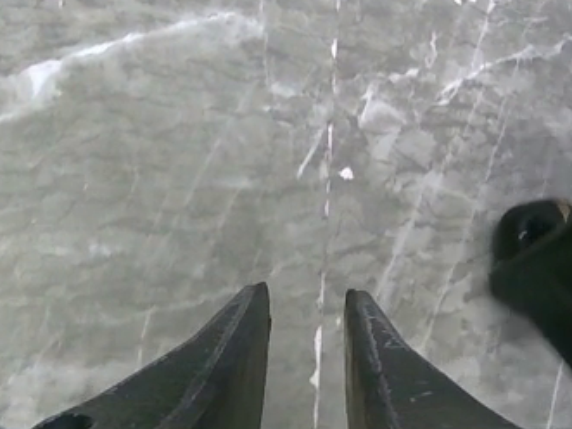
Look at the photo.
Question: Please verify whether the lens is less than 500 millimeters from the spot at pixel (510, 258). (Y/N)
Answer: Y

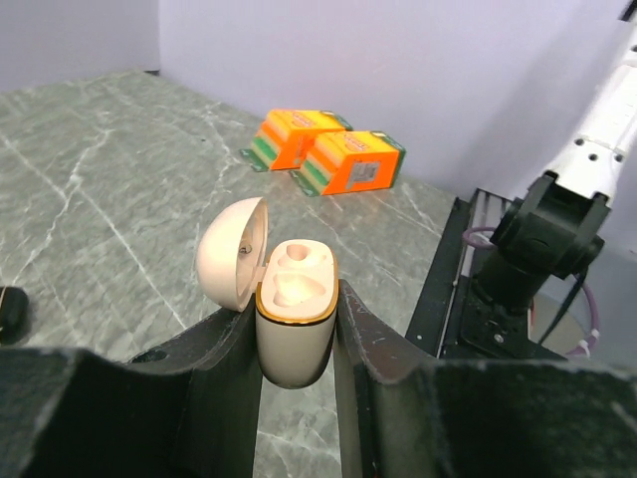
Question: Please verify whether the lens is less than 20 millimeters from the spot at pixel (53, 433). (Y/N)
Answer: N

